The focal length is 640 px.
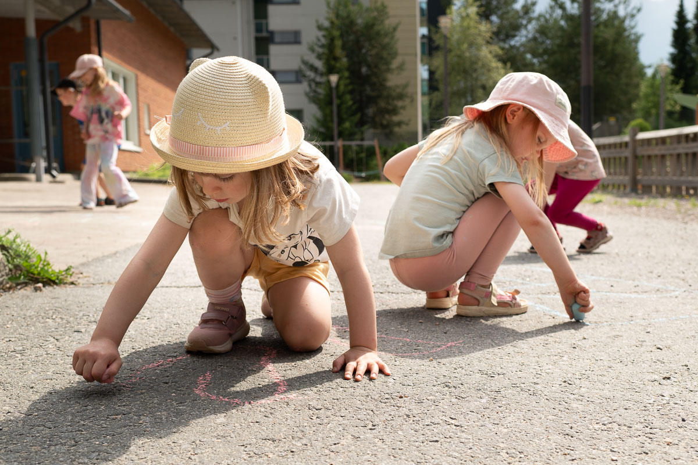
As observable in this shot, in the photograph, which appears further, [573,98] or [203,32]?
[573,98]

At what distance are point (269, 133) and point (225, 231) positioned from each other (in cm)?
49

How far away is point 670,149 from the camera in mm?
10094

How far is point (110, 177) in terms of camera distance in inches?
283

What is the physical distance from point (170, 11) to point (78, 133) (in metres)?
5.31

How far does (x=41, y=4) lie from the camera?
1134 centimetres

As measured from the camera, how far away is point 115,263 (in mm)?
3977

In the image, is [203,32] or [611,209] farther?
[203,32]

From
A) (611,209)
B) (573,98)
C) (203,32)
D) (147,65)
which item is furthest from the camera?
(573,98)

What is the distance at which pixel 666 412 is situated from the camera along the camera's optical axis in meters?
1.68

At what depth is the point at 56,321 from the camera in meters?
2.61

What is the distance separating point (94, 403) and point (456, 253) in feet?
4.98

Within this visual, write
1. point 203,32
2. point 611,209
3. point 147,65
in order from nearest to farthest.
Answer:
1. point 611,209
2. point 147,65
3. point 203,32

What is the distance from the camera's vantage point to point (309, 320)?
85.7 inches

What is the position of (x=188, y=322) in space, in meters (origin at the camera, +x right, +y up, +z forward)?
(-0.66, -0.37, 2.63)

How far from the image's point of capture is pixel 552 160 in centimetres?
304

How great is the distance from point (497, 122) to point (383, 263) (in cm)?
160

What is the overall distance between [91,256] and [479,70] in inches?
1417

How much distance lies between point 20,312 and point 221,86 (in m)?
1.67

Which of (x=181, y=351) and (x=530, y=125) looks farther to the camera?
(x=530, y=125)

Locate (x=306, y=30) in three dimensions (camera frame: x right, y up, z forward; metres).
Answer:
(-2.11, 10.10, 31.80)

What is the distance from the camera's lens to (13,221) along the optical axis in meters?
5.65

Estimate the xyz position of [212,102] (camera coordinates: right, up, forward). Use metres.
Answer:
(-0.36, 0.35, 1.69)
